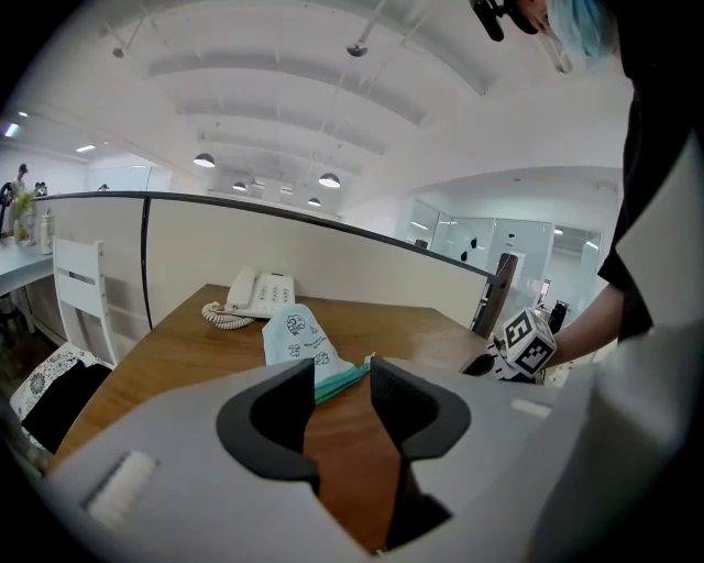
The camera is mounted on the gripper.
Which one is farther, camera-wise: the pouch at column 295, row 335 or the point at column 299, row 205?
the point at column 299, row 205
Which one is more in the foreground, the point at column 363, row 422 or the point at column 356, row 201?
the point at column 363, row 422
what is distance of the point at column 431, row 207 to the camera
3.91 m
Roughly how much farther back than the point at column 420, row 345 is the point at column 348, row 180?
4.51 m
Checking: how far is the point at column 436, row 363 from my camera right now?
0.35 m
